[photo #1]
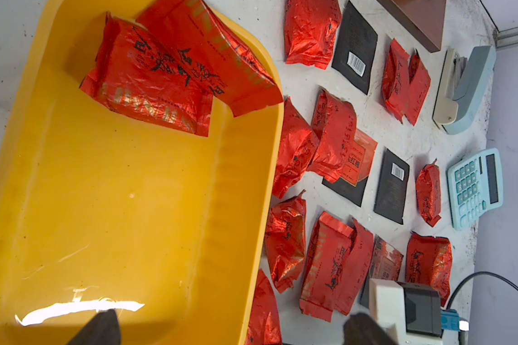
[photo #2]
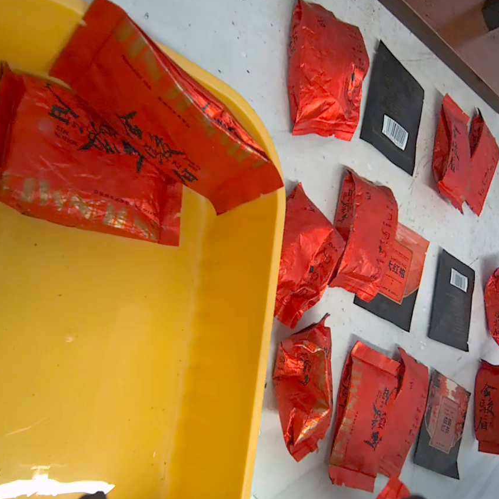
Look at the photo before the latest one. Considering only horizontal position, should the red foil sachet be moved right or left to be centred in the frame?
Right

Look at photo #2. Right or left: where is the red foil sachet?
Right

